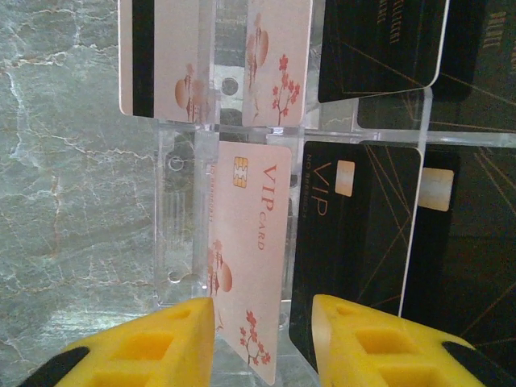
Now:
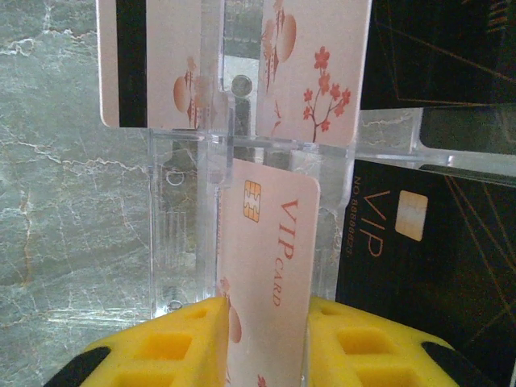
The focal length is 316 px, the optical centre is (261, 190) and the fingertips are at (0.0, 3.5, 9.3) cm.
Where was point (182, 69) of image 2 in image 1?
[182, 74]
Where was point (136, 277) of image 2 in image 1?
[146, 251]
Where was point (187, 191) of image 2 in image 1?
[189, 176]
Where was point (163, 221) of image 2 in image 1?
[168, 201]
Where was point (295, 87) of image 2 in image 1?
[267, 85]
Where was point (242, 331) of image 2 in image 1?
[233, 279]
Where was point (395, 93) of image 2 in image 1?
[341, 88]
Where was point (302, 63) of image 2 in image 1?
[272, 66]
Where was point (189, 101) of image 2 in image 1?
[187, 99]
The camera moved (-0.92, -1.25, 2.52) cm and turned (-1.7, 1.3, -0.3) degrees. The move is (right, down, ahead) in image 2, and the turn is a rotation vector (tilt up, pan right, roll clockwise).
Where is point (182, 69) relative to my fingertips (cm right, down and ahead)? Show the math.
In image 1: (182, 74)
Lens distortion: small
Without the rotation = (182, 74) rotated by (1.7, -1.3, 0.3) degrees = (174, 62)
Shift in x = 174 − 182 = -8 px, too small to triangulate
Depth ≈ 10.8 cm
Right of the camera = (x − centre x) × depth ÷ focal length = (182 − 261) × 10.8 ÷ 316 = -2.7 cm
Down from the camera = (y − centre y) × depth ÷ focal length = (69 − 190) × 10.8 ÷ 316 = -4.1 cm
From the fingertips = (right, down, depth) − fingertips = (-2.7, -4.1, 10.8) − (0.0, 3.5, 9.3) = (-2.7, -7.6, 1.5) cm
Between the fingers? no
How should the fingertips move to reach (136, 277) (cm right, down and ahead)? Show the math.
In image 1: (146, 251)
Lens distortion: small
Without the rotation = (146, 251) rotated by (1.7, -1.3, 0.3) degrees = (138, 241)
Shift in y = 241 − 277 = -36 px
Pixels from centre = 241 − 190 = 51 px
Depth = (focal length × move down − pixels from centre × move ahead) ÷ shift = (316 × (-1.25) − 51 × 2.52) ÷ (-36) = (-395 − 128.52) ÷ (-36) = -523.52 ÷ (-36) = 14.5 cm
Right of the camera = (x − centre x) × depth ÷ focal length = (136 − 261) × 14.5 ÷ 316 = -5.7 cm
Down from the camera = (y − centre y) × depth ÷ focal length = (277 − 190) × 14.5 ÷ 316 = 4.0 cm
From the fingertips = (right, down, depth) − fingertips = (-5.7, 4.0, 14.5) − (0.0, 3.5, 9.3) = (-5.7, 0.5, 5.2) cm
Between the fingers? no
